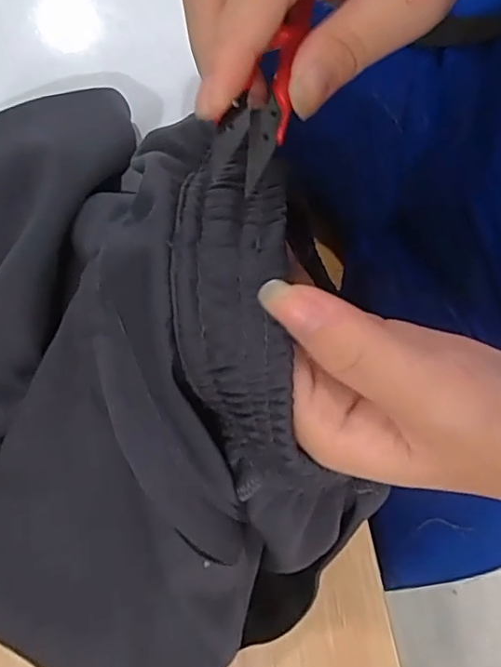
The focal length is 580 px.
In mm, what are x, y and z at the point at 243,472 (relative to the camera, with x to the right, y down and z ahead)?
(-3, 50, 228)

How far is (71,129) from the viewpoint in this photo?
278mm

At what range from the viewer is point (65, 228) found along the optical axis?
27.0 centimetres

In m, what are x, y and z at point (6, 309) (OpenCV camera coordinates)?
(-0.119, -0.013, 0.278)

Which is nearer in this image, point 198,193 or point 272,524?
point 198,193

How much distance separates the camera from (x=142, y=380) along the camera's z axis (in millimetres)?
213

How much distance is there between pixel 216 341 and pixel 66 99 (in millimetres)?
196

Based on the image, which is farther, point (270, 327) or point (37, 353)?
point (37, 353)

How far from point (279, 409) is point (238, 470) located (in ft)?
0.189

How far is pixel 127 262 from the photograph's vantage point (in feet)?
0.609

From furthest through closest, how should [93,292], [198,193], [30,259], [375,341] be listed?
[30,259], [93,292], [198,193], [375,341]

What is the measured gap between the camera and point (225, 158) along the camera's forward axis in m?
0.166

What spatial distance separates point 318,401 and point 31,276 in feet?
0.533

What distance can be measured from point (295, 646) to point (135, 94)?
0.330 meters

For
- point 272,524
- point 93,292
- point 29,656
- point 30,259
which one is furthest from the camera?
point 29,656

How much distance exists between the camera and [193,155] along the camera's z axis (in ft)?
0.740

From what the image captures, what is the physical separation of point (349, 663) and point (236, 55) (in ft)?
1.091

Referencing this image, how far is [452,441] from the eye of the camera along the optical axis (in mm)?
172

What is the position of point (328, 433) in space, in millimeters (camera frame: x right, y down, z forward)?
(24, 29, 185)

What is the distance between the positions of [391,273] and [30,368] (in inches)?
9.15

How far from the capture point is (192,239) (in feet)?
0.586

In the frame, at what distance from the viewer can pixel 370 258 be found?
39.5 centimetres

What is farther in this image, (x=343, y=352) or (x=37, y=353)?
(x=37, y=353)
